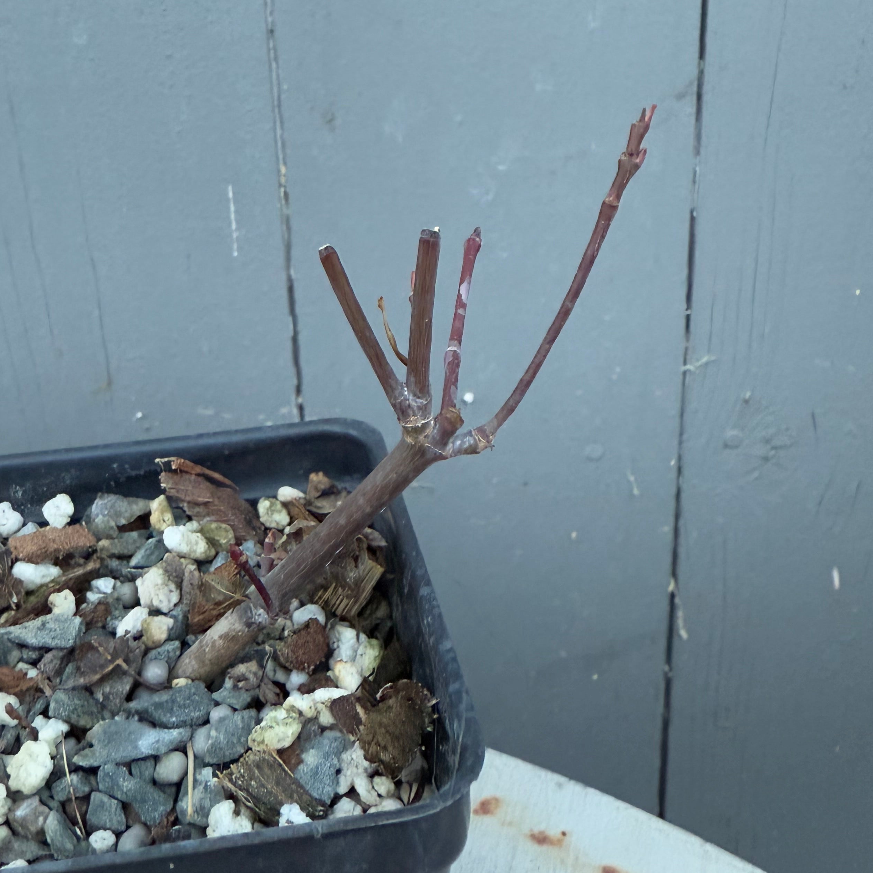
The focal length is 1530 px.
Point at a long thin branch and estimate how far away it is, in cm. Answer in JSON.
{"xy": [574, 291], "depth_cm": 25.0}
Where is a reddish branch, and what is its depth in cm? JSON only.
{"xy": [412, 418], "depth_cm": 26.3}
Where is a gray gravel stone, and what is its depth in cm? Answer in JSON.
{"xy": [127, 742], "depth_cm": 29.4}
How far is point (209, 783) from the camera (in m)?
0.287
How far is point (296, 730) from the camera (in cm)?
29.6
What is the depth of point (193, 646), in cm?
31.4
